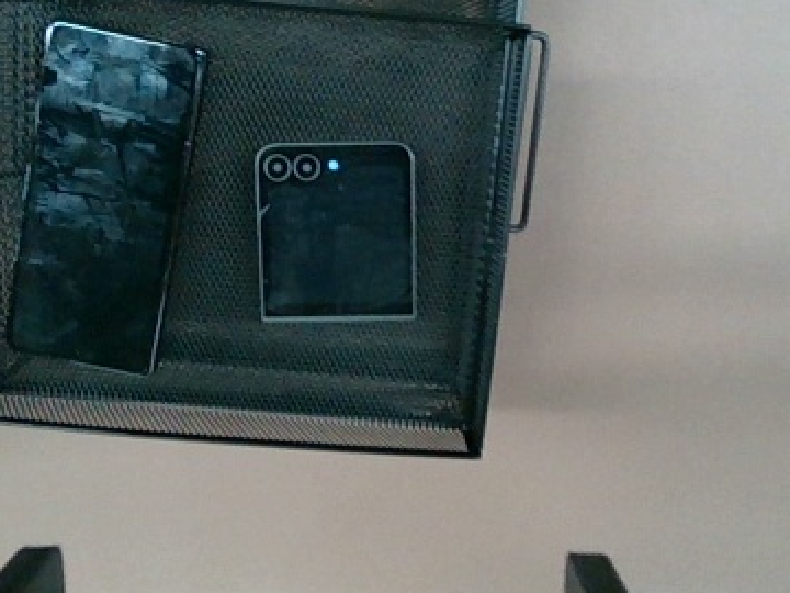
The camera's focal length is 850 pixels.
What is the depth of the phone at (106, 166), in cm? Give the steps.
Real size ≈ 16.4 cm
Opposite edges: (73, 360), (129, 35)
Size in pixels = √((129 - 73)² + (360 - 35)²) = 330 px
Depth = focal length · real size / size in pixels = 850 · 16.4 / 330 = 42.2 cm
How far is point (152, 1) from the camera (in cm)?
39.6
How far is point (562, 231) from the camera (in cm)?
53.4
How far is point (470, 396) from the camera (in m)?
0.429
